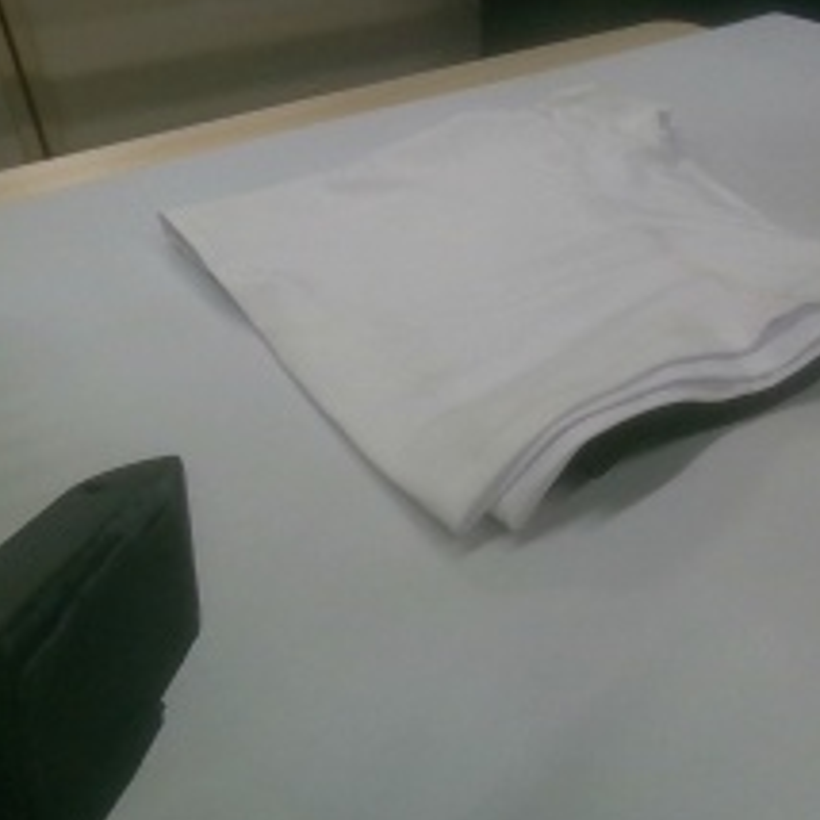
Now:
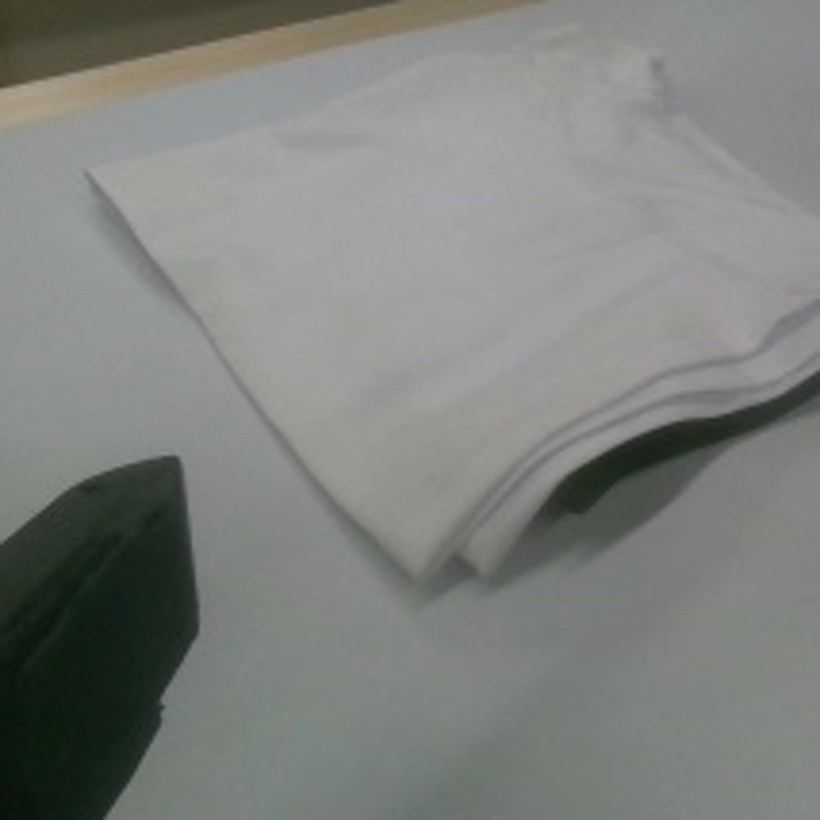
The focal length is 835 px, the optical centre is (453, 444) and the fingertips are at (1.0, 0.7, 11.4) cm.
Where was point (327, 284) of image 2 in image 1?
[372, 301]
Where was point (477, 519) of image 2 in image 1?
[506, 481]
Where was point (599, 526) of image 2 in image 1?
[613, 495]
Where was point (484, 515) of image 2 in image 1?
[513, 478]
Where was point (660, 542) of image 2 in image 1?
[667, 505]
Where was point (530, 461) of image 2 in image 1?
[552, 432]
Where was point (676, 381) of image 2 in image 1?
[678, 369]
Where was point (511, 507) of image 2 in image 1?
[536, 471]
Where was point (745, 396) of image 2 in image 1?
[741, 385]
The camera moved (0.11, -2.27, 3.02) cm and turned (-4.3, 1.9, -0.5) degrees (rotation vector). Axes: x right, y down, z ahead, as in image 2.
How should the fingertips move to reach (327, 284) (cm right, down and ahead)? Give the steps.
In image 1: (372, 301)
Lens distortion: small
Corrected for the turn = (372, 301) rotated by (4.3, -1.9, 0.5) degrees = (344, 234)
Disparity in y = 234 - 284 = -50 px
Pixels from centre = 234 - 444 = -210 px
Depth = (focal length * move down - pixels from centre * move ahead) / disparity = (835 * (-2.27) - (-210) * 3.02) / (-50) = (-1895.45 - (-634.2)) / (-50) = -1261.25 / (-50) = 25.2 cm
Right of the camera = (x - centre x) * depth / focal length = (327 - 453) * 25.2 / 835 = -3.8 cm
Down from the camera = (y - centre y) * depth / focal length = (284 - 444) * 25.2 / 835 = -4.8 cm
From the fingertips = (right, down, depth) - fingertips = (-3.8, -4.8, 25.2) - (1.0, 0.7, 11.4) = (-4.8, -5.5, 13.8) cm
Between the fingers? no
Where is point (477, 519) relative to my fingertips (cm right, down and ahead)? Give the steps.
In image 1: (506, 481)
Lens distortion: small
Corrected for the turn = (506, 481) rotated by (4.3, -1.9, 0.5) degrees = (478, 419)
Disparity in y = 419 - 519 = -100 px
Pixels from centre = 419 - 444 = -25 px
Depth = (focal length * move down - pixels from centre * move ahead) / disparity = (835 * (-2.27) - (-25) * 3.02) / (-100) = (-1895.45 - (-75.5)) / (-100) = -1819.95 / (-100) = 18.2 cm
Right of the camera = (x - centre x) * depth / focal length = (477 - 453) * 18.2 / 835 = 0.5 cm
Down from the camera = (y - centre y) * depth / focal length = (519 - 444) * 18.2 / 835 = 1.6 cm
From the fingertips = (right, down, depth) - fingertips = (0.5, 1.6, 18.2) - (1.0, 0.7, 11.4) = (-0.5, 0.9, 6.8) cm
Between the fingers? no
